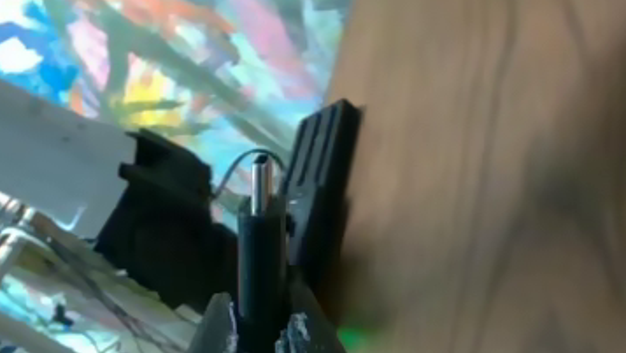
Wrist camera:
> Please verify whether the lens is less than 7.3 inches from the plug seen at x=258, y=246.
Yes
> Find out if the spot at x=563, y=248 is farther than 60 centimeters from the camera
No
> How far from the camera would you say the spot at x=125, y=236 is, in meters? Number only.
0.328
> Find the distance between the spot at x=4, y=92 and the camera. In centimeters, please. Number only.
29.9
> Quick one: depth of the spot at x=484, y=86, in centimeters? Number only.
42.3
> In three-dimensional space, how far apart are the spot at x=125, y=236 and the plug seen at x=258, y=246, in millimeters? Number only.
263
